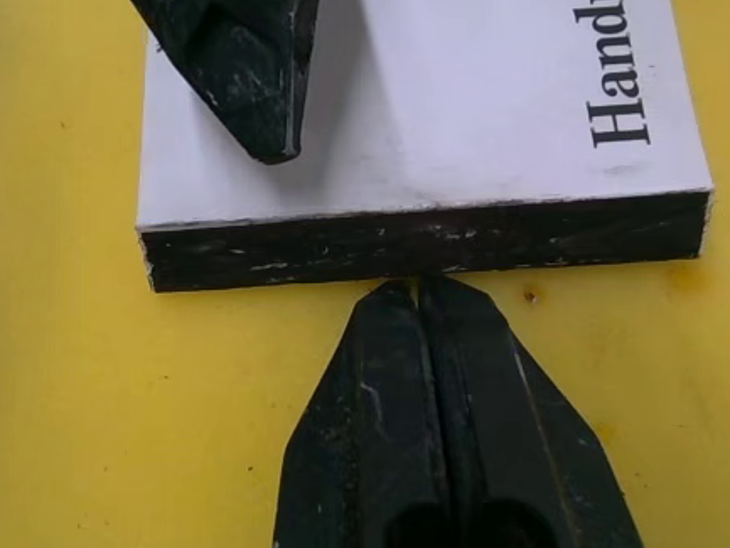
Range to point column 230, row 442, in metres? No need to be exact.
Roughly 0.10 metres.
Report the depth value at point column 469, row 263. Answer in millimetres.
Roughly 99 millimetres.
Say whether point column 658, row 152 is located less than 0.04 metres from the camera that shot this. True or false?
False.
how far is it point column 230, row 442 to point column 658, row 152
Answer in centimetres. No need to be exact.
Roughly 7 centimetres.
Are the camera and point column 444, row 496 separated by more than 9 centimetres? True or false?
False.
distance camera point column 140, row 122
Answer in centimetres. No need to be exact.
Roughly 11 centimetres.
